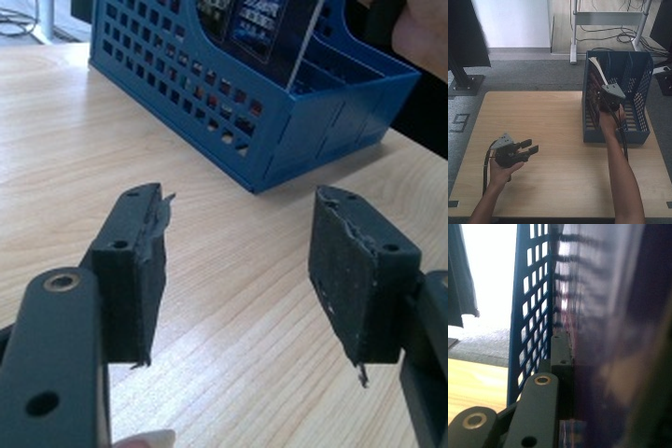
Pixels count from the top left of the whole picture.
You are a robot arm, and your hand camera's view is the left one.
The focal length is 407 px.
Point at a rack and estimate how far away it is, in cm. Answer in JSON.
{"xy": [301, 120], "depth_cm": 31.4}
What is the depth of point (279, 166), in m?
0.34
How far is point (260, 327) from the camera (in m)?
0.24
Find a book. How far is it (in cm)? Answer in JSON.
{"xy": [266, 28], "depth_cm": 32.0}
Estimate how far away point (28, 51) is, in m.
0.43
